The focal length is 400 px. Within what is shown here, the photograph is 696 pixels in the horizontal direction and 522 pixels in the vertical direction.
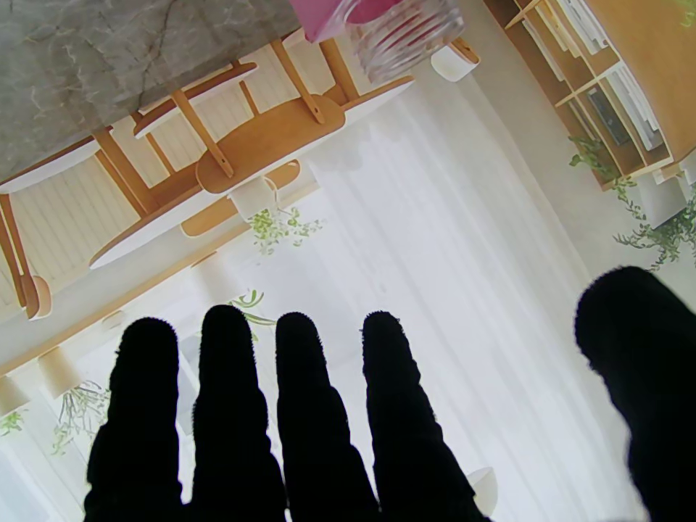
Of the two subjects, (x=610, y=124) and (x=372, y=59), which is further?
(x=610, y=124)

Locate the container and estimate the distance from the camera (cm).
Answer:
(390, 21), 16.2 cm

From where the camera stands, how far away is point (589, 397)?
45.6cm

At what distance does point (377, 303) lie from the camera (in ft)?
1.433

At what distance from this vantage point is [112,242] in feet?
1.433

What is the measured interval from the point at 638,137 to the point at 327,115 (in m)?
0.374

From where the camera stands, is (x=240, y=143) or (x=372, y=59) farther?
(x=240, y=143)

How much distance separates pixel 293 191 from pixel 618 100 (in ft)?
1.328

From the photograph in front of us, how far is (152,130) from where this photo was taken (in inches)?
17.23

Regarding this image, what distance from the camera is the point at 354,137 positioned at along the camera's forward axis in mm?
449

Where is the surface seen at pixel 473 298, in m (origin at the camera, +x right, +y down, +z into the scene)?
(0.142, 0.042, 0.448)

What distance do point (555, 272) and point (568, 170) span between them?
12.1cm

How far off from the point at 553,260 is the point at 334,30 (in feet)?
1.283

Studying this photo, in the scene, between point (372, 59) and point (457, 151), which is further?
point (457, 151)

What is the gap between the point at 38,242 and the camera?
0.436 metres

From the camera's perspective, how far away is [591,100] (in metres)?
0.474

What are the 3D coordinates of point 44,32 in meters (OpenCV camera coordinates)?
(-0.186, -0.140, 0.238)

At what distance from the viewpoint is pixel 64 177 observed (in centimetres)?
43.9
